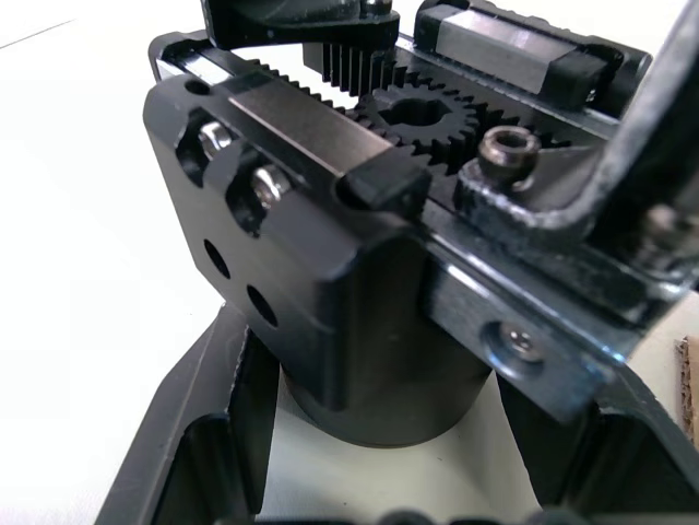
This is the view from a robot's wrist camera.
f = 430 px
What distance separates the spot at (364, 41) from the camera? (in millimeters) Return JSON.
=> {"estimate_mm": 72}
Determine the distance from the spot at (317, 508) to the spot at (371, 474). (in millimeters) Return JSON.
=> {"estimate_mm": 12}
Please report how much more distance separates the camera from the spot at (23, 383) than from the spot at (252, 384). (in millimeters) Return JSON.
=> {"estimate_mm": 24}
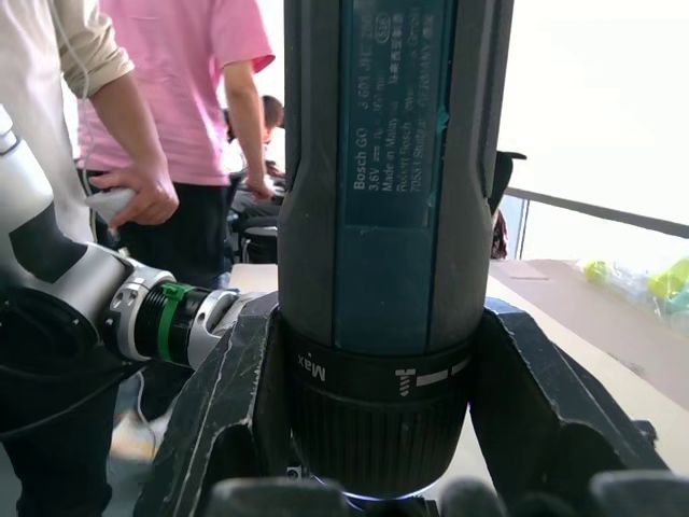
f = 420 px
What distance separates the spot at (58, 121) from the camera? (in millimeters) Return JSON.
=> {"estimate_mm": 603}
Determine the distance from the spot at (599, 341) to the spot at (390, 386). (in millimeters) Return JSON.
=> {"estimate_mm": 494}
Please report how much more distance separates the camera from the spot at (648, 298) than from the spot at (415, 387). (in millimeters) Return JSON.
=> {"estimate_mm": 494}
